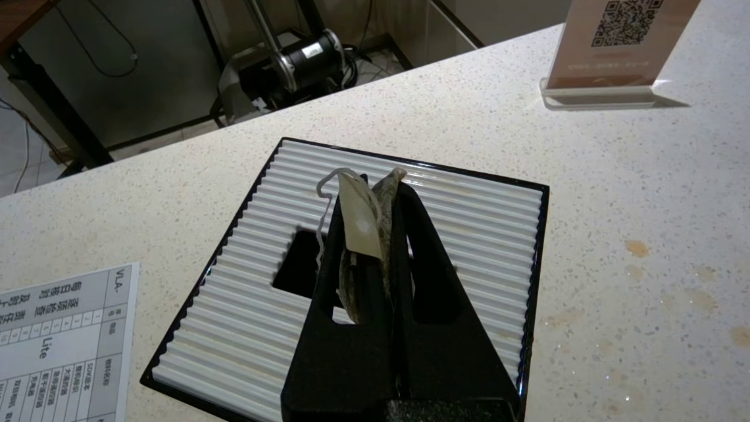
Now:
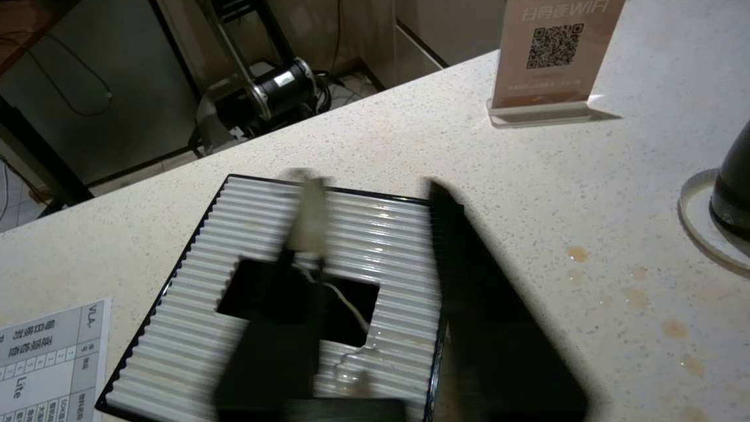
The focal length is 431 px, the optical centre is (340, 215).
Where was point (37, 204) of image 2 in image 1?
[57, 165]
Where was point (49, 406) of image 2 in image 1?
[75, 369]
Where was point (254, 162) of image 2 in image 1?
[290, 131]
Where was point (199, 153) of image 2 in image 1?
[220, 122]
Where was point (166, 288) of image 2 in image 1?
[216, 257]
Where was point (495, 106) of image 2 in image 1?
[550, 87]
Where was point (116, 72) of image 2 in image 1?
[140, 35]
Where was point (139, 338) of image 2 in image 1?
[187, 310]
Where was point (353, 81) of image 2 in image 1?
[380, 57]
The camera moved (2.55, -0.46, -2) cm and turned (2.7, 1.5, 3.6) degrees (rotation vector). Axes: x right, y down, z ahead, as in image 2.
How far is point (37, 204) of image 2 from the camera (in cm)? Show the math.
Same point in image 1: (57, 165)
Lens distortion: small
With the camera's turn undone = (57, 165) rotated by (-2.7, -1.5, -3.6) degrees = (40, 203)
Disparity in x = 40 − 37 = 3 px, too small to triangulate
Depth ≈ 166.8 cm
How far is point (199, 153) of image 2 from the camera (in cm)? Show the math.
Same point in image 1: (220, 122)
Lens distortion: small
With the camera's turn undone = (220, 122) rotated by (-2.7, -1.5, -3.6) degrees = (204, 150)
Disparity in x = 204 − 199 = 5 px, too small to triangulate
Depth ≈ 148.4 cm
